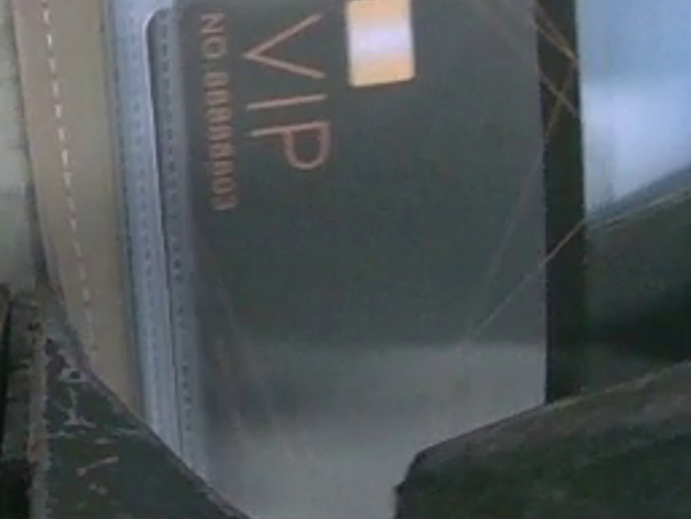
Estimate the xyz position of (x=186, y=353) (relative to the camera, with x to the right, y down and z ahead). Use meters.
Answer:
(-0.021, 0.012, 0.154)

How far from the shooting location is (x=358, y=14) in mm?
150

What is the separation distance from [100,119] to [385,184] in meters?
0.039

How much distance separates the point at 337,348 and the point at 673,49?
0.064m

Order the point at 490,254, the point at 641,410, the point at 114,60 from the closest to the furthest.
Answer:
the point at 641,410 → the point at 114,60 → the point at 490,254

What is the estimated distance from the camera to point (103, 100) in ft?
0.469

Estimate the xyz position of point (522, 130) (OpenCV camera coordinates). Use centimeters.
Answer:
(2.3, -1.8, 16.6)

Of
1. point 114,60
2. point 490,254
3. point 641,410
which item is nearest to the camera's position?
point 641,410

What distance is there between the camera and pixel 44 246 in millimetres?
149

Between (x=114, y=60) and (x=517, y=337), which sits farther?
(x=517, y=337)

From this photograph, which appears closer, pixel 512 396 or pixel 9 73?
pixel 9 73

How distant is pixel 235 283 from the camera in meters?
0.154

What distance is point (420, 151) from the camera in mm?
159

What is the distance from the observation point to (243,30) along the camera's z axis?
0.144 m

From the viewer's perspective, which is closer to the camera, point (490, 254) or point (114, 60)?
point (114, 60)

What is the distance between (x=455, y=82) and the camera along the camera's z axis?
0.159m

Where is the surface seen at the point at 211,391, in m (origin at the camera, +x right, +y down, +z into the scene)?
(-0.018, 0.017, 0.157)

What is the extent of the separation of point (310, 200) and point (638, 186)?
51 millimetres

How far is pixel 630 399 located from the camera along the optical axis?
122mm

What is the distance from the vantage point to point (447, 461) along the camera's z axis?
125 mm

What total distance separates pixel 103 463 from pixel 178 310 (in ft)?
0.216
